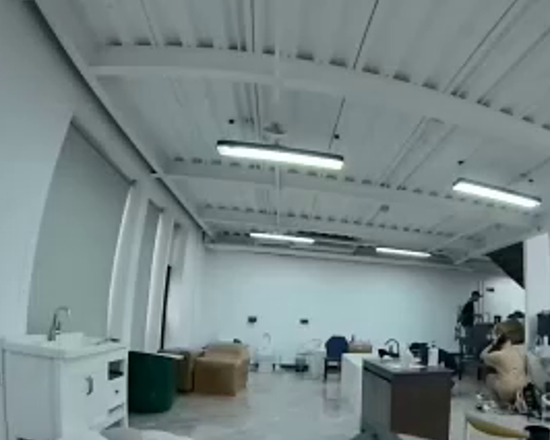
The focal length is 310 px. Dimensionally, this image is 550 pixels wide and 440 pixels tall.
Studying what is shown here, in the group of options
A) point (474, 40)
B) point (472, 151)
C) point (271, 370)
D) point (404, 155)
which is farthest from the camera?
point (271, 370)

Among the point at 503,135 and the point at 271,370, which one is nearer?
the point at 503,135

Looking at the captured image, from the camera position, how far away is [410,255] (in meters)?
5.044

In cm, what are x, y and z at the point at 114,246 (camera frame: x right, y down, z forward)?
(-185.5, 25.7, 366.5)

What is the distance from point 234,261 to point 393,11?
455.3 cm

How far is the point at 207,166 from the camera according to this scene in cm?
411.9

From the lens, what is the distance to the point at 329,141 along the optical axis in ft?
10.518

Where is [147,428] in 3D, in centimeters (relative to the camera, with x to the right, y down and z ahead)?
(-128.0, 179.5, 252.5)

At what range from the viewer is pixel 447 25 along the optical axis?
1.635 metres

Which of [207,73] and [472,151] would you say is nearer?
[207,73]

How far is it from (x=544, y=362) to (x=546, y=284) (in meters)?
1.323

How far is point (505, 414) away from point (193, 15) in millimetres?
4768

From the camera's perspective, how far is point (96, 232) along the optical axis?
10.748 feet

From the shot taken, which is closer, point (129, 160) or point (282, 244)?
point (129, 160)

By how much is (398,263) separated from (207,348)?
339.7cm

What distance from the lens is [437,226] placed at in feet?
15.109

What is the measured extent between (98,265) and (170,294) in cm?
202.7

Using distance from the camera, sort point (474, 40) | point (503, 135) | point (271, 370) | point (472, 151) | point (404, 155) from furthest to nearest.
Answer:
point (271, 370) > point (404, 155) > point (472, 151) > point (503, 135) > point (474, 40)

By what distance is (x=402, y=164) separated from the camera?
10.918ft

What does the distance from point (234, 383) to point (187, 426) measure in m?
1.403

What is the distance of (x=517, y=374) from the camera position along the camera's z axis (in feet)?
8.480

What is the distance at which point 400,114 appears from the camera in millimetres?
2573

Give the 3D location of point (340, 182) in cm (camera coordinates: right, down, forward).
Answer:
(81.4, -49.3, 400.8)
